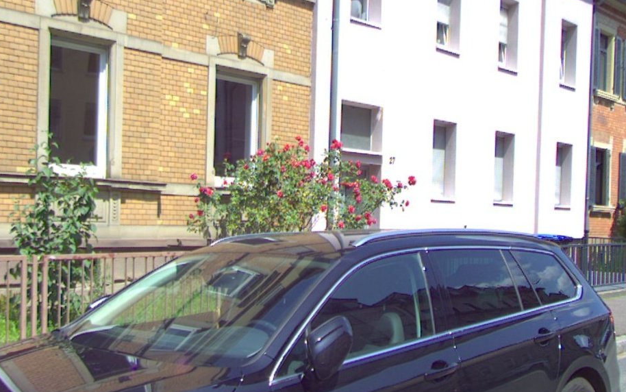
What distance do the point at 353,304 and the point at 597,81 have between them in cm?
1738

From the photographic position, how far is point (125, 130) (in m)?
9.46

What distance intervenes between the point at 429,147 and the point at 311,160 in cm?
526

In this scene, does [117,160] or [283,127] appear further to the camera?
[283,127]

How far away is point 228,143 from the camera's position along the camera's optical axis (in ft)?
45.5

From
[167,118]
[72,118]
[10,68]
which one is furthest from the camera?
[72,118]

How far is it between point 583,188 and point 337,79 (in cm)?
992

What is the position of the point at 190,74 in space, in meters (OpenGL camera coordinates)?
(-1.90, 1.80, -10.40)

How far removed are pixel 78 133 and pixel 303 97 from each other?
3.96 m

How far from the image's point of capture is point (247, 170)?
1012cm

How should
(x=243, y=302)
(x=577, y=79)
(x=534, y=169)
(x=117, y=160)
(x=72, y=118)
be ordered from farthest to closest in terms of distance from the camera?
(x=577, y=79) > (x=534, y=169) > (x=72, y=118) > (x=117, y=160) > (x=243, y=302)

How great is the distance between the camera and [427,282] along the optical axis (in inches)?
131

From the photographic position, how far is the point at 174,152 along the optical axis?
1019 cm

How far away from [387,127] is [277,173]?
485 centimetres

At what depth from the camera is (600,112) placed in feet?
67.1

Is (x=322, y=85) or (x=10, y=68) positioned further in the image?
(x=322, y=85)

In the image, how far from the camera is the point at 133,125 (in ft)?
31.3

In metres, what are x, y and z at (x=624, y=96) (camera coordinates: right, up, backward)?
(9.22, 2.84, -21.52)

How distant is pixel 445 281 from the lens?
3196 mm

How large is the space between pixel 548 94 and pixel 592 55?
102 inches

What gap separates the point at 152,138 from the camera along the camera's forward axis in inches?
384

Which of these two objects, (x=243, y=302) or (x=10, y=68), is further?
(x=10, y=68)

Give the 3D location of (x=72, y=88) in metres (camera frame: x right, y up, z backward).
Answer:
(-4.22, 1.82, -11.62)
